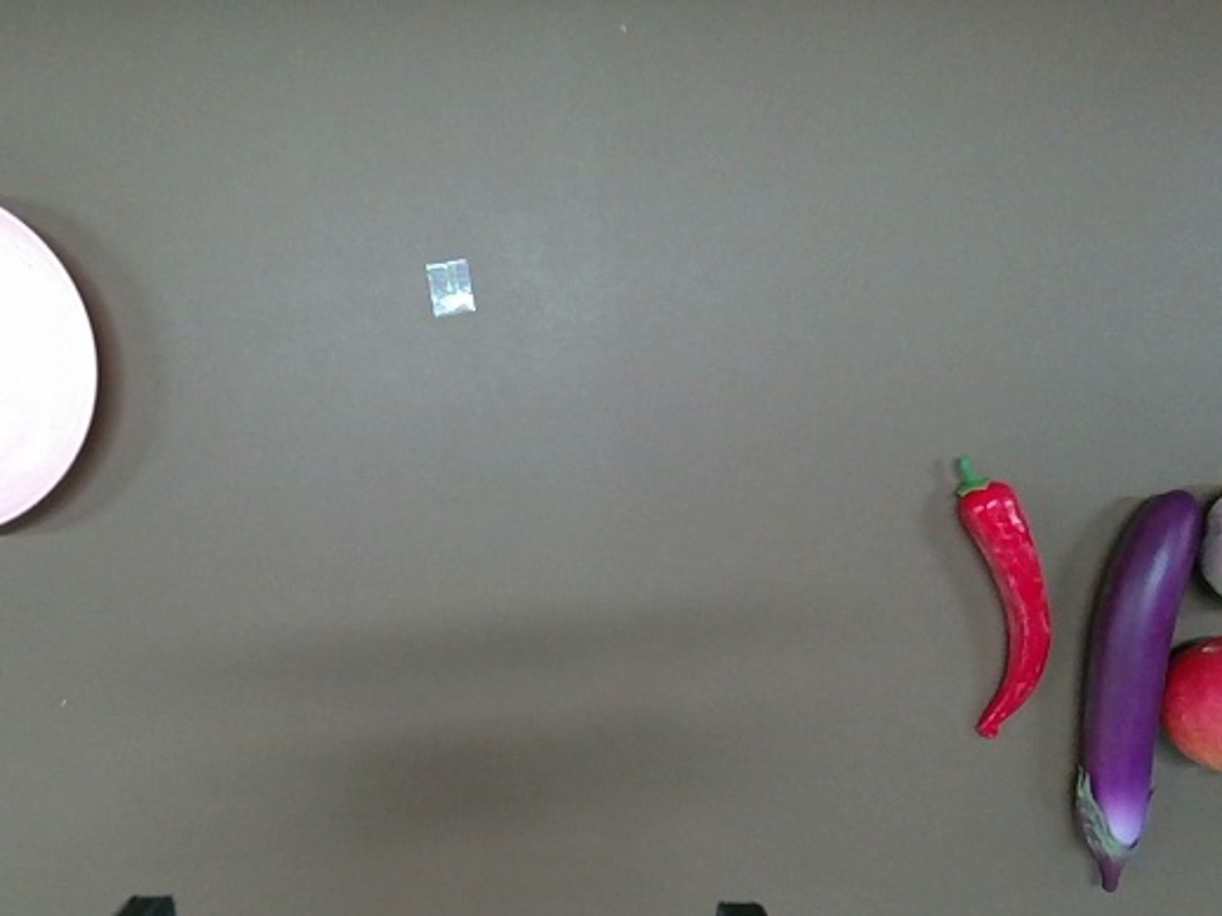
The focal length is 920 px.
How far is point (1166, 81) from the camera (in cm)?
51.4
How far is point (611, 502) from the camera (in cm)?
55.4
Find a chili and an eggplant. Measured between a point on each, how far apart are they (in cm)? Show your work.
Chili: at (994, 516), depth ≈ 53.3 cm
Eggplant: at (1145, 582), depth ≈ 52.6 cm
Gap in the image plane ≈ 9.4 cm
Depth gap = 53.3 - 52.6 = 0.7 cm
Straight-line distance = √(gap in the image plane² + depth gap²) = √(9.4² + 0.7²) = 9.4 cm
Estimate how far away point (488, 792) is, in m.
0.583
